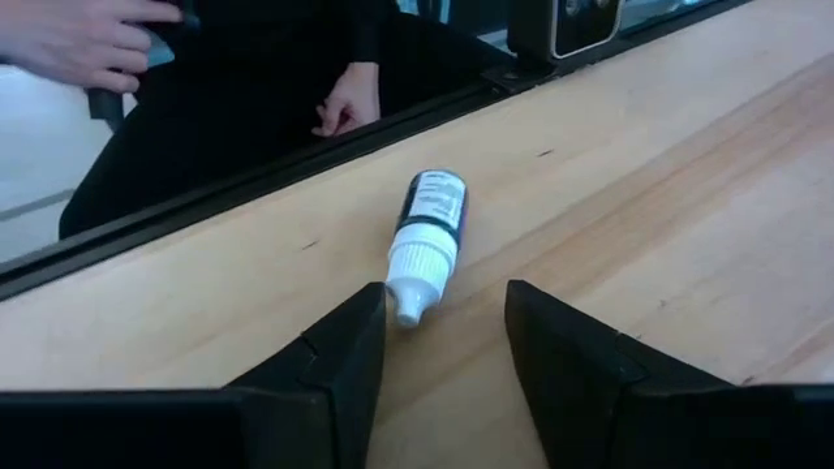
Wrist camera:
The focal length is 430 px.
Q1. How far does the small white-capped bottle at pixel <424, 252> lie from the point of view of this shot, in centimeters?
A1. 10.4 cm

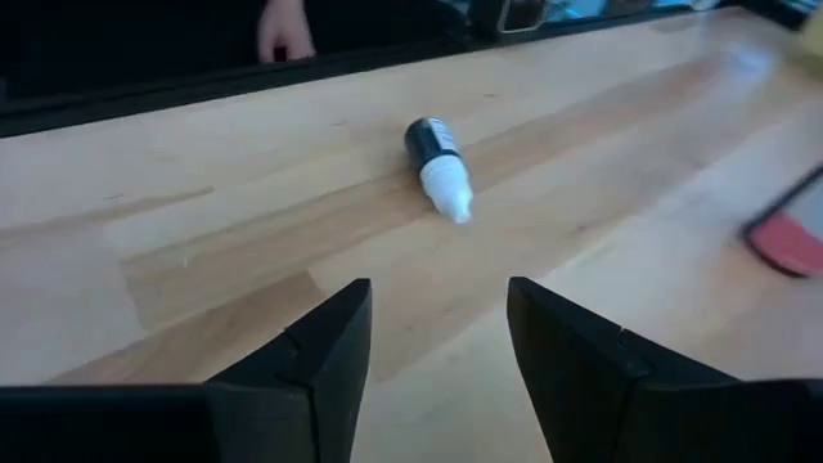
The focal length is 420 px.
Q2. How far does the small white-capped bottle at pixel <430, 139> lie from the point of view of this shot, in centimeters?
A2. 16.7 cm

